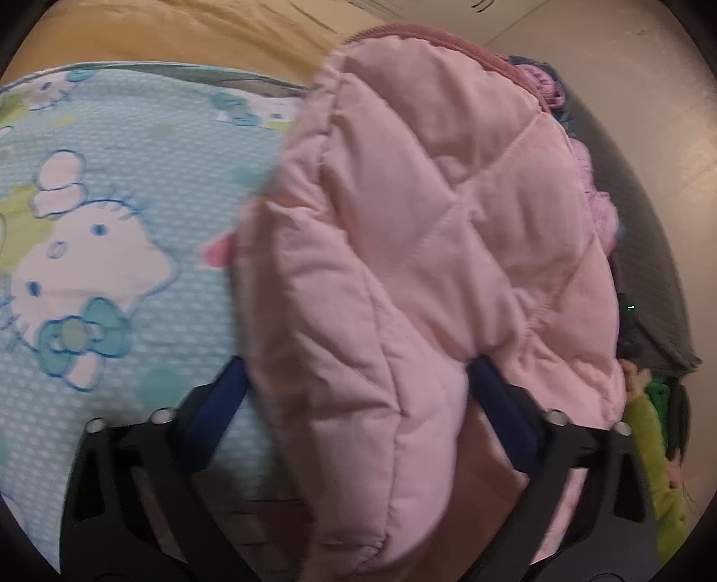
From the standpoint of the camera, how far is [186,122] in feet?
0.381

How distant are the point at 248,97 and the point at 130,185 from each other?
4.32 inches

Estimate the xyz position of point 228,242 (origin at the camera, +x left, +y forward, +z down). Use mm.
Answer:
(60, 116, -19)

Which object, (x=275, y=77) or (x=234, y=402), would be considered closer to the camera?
(x=234, y=402)

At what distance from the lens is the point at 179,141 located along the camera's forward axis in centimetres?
11.1

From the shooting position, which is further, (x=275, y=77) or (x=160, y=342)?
(x=275, y=77)

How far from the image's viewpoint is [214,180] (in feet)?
0.396

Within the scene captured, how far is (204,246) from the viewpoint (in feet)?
0.354

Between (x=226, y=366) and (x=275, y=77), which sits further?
(x=275, y=77)

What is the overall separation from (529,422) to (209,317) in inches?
4.74

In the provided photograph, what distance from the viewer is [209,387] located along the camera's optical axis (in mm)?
77

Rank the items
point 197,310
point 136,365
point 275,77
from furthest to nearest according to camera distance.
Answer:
1. point 275,77
2. point 197,310
3. point 136,365

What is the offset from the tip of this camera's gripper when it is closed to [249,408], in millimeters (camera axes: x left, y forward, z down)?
(45, -31, 16)

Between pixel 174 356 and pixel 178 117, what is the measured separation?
13.3 centimetres

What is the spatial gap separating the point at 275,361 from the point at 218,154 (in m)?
0.115

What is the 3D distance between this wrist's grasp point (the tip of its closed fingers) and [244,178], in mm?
111

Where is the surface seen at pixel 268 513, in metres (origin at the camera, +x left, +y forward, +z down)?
(0.039, 0.084, 0.100)

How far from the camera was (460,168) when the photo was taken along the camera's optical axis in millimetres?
111

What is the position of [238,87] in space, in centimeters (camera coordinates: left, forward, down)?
(8.7, 14.8, -14.3)

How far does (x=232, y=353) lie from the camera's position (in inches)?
3.96

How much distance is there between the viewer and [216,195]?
11.9 centimetres

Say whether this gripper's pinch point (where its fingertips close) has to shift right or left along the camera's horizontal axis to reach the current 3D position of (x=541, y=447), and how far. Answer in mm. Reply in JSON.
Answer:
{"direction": "right", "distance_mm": 51}

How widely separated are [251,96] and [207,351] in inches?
6.80

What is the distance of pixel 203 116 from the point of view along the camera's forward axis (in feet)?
0.409

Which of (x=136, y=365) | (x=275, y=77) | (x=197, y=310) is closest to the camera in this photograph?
(x=136, y=365)

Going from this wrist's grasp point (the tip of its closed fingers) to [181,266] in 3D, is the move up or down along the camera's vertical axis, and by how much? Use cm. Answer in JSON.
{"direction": "up", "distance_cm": 4.3}

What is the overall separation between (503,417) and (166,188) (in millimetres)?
169
